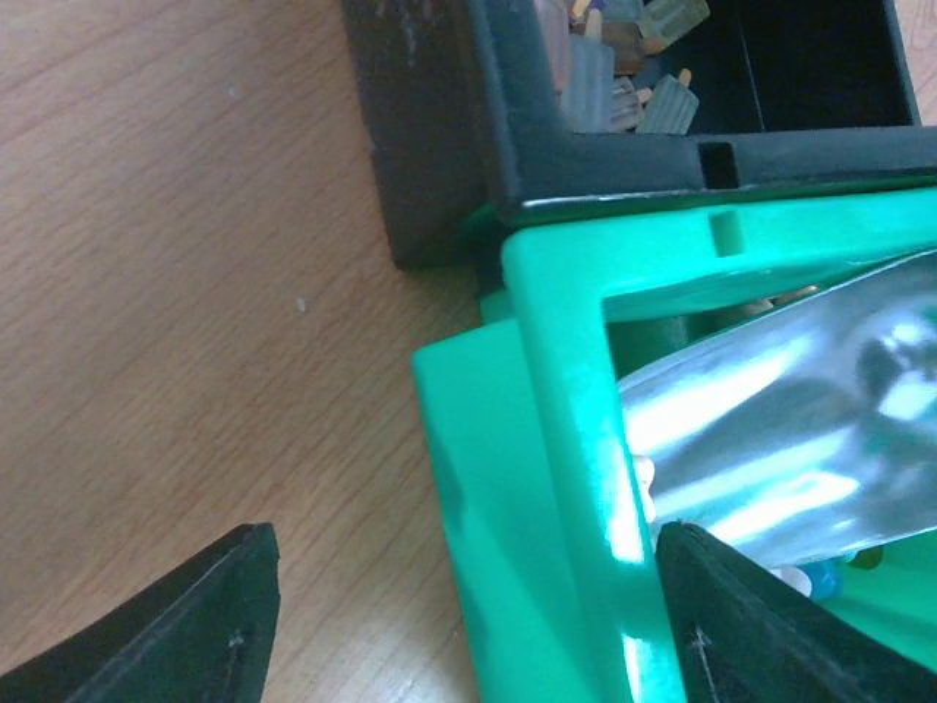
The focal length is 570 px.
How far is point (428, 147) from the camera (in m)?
0.104
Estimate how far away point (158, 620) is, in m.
0.063
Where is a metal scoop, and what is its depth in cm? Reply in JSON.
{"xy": [785, 428], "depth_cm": 12.9}
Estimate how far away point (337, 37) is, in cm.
14.4
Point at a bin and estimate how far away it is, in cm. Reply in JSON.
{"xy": [548, 538], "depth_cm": 9.1}
